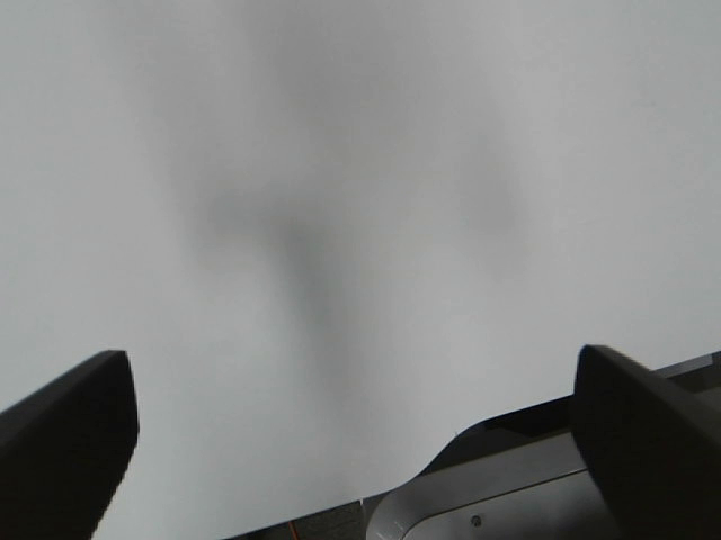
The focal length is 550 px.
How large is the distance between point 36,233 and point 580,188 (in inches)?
10.76

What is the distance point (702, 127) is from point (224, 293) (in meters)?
0.26

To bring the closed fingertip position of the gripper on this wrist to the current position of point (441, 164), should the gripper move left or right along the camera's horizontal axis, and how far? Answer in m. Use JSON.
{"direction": "right", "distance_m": 0.042}

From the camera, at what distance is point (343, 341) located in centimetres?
29.5

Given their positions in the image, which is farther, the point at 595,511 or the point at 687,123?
the point at 595,511

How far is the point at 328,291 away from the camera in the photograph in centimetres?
29.0

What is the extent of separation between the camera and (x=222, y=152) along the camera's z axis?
0.895 feet

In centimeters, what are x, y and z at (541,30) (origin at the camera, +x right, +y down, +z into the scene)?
(9.0, -10.6, 27.7)

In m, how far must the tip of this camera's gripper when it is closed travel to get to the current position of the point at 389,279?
0.17

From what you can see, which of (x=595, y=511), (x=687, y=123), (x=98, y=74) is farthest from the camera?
(x=595, y=511)

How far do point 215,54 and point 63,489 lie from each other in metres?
0.22

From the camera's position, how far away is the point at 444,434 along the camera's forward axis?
0.31 meters

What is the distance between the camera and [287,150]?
0.28m

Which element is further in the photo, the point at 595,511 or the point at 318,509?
the point at 595,511

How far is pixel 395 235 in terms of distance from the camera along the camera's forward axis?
0.29 metres

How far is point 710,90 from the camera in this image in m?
0.29

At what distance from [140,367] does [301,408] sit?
0.09 m

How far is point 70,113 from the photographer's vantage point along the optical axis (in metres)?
0.26

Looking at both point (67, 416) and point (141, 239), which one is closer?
point (67, 416)

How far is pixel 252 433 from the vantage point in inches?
11.76

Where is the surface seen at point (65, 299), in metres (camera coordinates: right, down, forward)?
(-0.145, 0.027, 0.278)

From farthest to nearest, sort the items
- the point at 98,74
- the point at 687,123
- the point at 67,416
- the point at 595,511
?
the point at 595,511, the point at 687,123, the point at 98,74, the point at 67,416

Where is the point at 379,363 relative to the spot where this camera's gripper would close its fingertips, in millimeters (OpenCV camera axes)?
(11, 32, 178)

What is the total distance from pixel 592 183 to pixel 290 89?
0.533ft

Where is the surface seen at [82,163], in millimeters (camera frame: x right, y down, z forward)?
(-132, -39, 268)

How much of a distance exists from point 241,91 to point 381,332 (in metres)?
0.14

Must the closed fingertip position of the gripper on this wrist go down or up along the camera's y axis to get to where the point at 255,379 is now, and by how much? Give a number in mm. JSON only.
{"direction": "down", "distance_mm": 39}
